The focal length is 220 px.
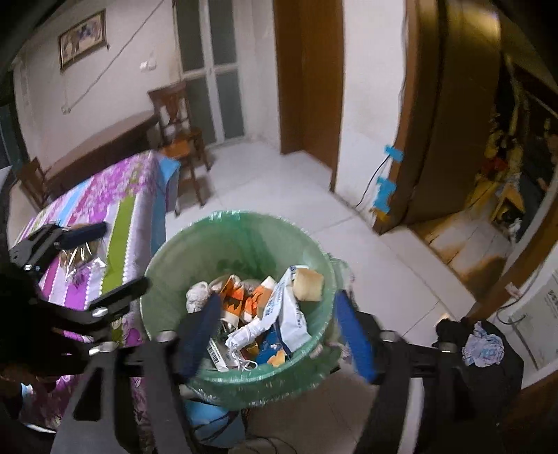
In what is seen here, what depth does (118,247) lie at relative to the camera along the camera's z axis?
0.831 feet

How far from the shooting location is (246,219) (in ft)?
1.029

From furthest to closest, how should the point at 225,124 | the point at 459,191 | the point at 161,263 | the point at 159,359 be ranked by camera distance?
the point at 225,124
the point at 459,191
the point at 161,263
the point at 159,359

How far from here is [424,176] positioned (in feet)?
3.371

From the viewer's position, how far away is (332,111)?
57.35 inches

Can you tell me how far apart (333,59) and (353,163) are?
0.855m

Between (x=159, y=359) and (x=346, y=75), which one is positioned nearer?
(x=159, y=359)

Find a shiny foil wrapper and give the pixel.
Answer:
(82, 260)

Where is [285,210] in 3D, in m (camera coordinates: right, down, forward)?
(0.051, -0.195, 1.456)

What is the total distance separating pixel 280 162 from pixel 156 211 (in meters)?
1.749

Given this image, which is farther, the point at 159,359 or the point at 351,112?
the point at 351,112

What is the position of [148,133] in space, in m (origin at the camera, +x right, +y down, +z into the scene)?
(-1.384, -1.124, 1.783)

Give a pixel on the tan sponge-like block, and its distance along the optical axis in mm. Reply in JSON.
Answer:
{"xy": [308, 285], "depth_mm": 247}

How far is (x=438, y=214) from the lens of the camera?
1.324 meters

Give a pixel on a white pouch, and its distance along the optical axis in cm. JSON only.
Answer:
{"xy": [286, 314], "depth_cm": 24.6}

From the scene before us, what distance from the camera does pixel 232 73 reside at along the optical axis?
1.847 meters

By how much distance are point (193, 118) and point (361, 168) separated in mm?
1936

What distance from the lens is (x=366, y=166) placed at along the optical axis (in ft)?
3.769

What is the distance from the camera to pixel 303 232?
0.279 meters

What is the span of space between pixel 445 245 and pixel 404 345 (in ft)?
5.035
